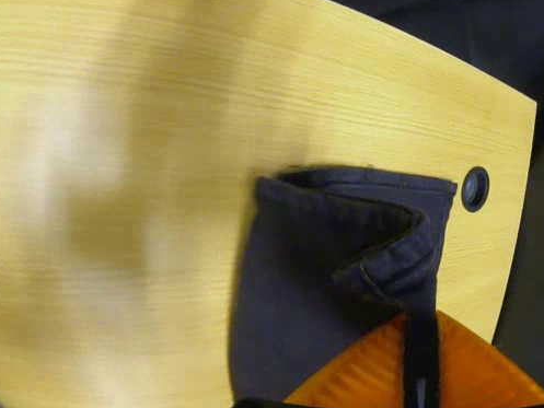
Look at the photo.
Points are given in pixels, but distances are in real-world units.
| distance the point at (447, 275) to the point at (293, 300) | 23.3 cm |
| shallower of the point at (293, 300) and the point at (447, 275) | The point at (293, 300) |
| viewer distance to the point at (454, 171) | 32.7 cm |
